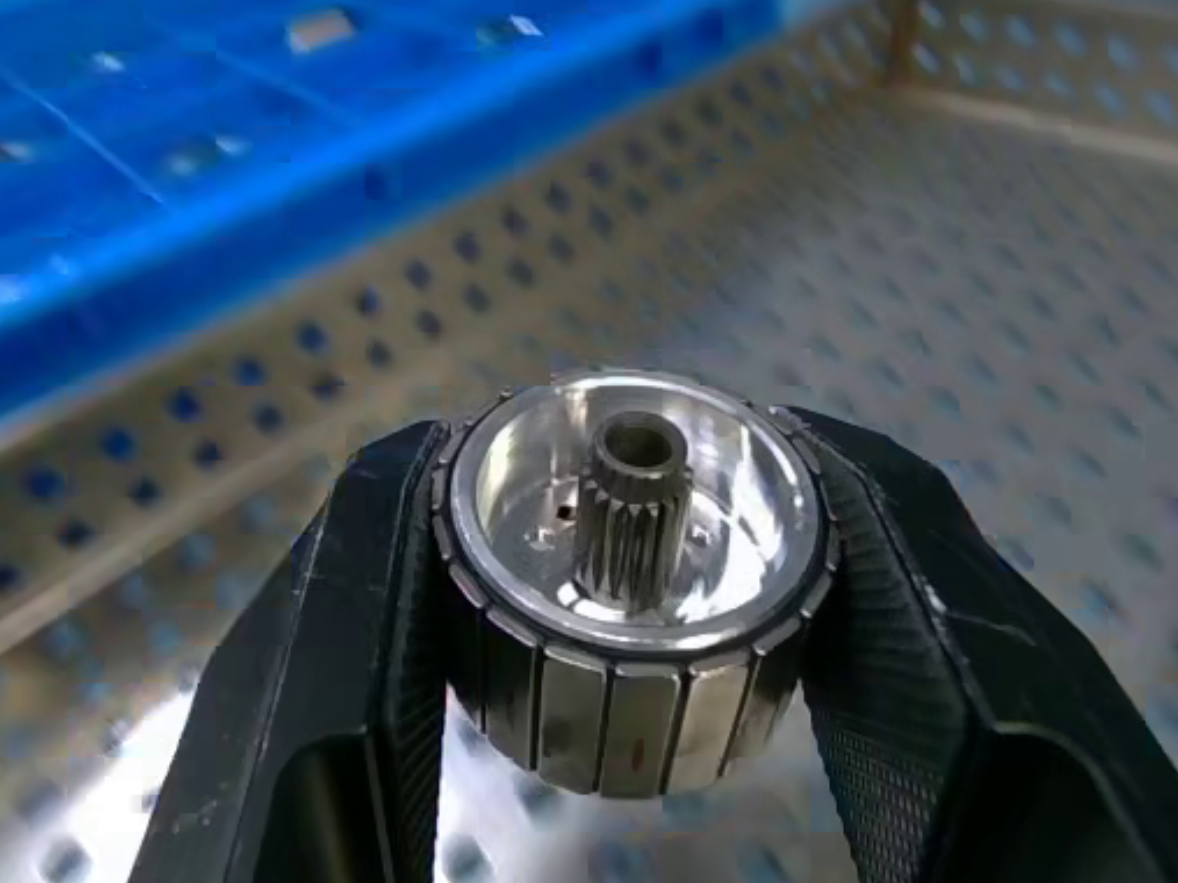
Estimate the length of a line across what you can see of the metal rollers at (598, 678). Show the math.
Actual size: about 2.8 cm
Endpoints: (456, 641), (773, 724)
Size in the image = sqrt((773 - 456)^2 + (724 - 641)^2) = 328 px
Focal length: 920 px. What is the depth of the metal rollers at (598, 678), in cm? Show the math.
Depth = focal length * actual size / size in the image = 920 * 2.8 / 328 = 7.9 cm
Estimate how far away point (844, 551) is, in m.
0.077
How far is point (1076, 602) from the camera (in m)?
0.151
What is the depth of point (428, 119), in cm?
20.2
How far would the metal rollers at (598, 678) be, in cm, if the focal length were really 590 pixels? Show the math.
Depth = focal length * actual size / size in the image = 590 * 2.8 / 328 = 5.0 cm
